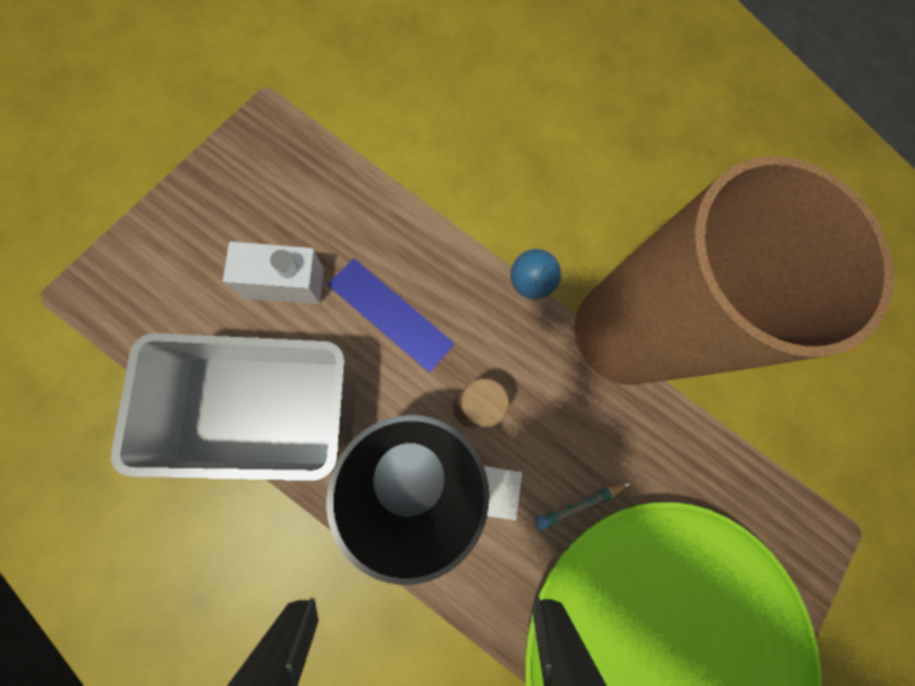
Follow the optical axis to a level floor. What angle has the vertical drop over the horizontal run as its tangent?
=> 77 deg
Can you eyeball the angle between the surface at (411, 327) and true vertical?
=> 90 deg
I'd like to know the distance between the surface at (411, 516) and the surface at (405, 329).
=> 15 cm
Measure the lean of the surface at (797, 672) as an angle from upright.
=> 55 deg
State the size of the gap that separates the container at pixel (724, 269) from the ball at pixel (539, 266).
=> 3 cm
